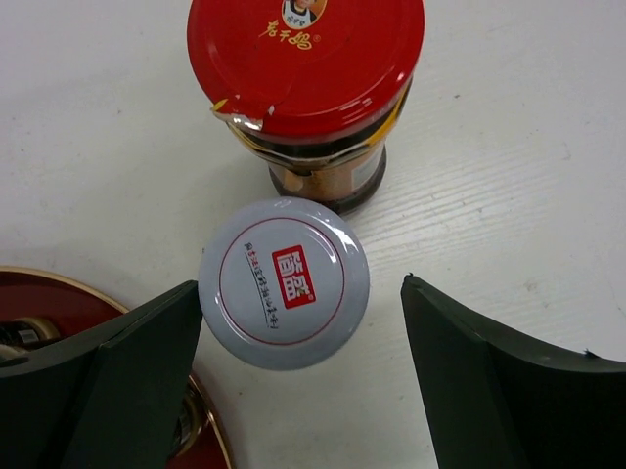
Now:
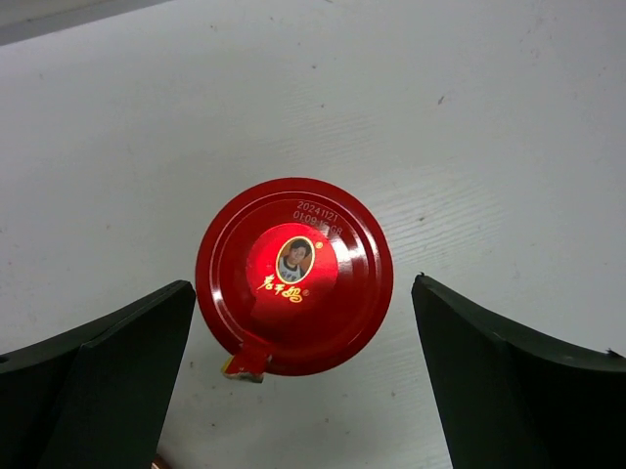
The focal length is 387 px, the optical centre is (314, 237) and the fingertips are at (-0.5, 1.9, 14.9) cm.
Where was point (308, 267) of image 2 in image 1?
[320, 11]
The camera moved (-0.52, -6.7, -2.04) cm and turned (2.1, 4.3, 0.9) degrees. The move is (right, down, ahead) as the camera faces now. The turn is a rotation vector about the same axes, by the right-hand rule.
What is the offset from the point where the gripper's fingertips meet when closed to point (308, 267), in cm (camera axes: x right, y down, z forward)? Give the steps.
Match in image 1: (320, 11)
Lens distortion: small
With the camera's turn undone = (320, 11) rotated by (-2.1, -4.3, -0.9) degrees = (288, 29)
Shift in y = 29 - 267 = -238 px
Pixels from centre = 29 - 237 = -208 px
Depth = (focal length * move down - pixels from centre * move ahead) / shift = (387 * (-6.7) - (-208) * (-2.04)) / (-238) = (-2592.9 - 424.32) / (-238) = -3017.22 / (-238) = 12.7 cm
Right of the camera = (x - centre x) * depth / focal length = (308 - 314) * 12.7 / 387 = -0.2 cm
Down from the camera = (y - centre y) * depth / focal length = (267 - 237) * 12.7 / 387 = 1.0 cm
From the fingertips = (right, down, depth) - fingertips = (-0.2, 1.0, 12.7) - (-0.5, 1.9, 14.9) = (0.3, -0.9, -2.2) cm
Would the fingertips close on that exact spot? no
